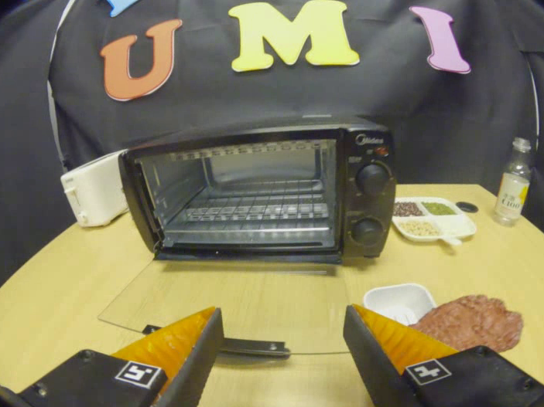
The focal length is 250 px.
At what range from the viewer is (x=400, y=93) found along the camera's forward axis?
55.7 centimetres

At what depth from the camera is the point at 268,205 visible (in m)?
0.429

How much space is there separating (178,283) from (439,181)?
0.765 m

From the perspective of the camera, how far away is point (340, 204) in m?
0.282

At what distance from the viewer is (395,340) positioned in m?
0.088

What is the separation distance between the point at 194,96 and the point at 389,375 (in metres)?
0.753

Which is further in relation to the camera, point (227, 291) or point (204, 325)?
point (227, 291)

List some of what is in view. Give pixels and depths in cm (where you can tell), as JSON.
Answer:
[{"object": "table", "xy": [540, 279]}, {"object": "handle", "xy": [246, 347], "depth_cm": 17.5}, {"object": "small white dish", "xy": [399, 301], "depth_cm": 22.0}]

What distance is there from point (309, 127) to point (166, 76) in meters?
0.608

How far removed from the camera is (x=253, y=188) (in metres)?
0.501

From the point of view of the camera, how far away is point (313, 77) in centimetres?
57.9

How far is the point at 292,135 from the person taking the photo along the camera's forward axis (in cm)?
25.5

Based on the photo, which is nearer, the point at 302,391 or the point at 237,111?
the point at 302,391

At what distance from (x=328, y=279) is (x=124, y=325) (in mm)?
277

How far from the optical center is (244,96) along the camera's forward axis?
24.35 inches

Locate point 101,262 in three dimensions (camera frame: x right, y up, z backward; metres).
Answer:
(-0.319, -0.121, -0.370)

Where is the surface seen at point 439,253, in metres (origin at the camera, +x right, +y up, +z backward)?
(0.253, -0.085, -0.307)

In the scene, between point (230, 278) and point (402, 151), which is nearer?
point (230, 278)
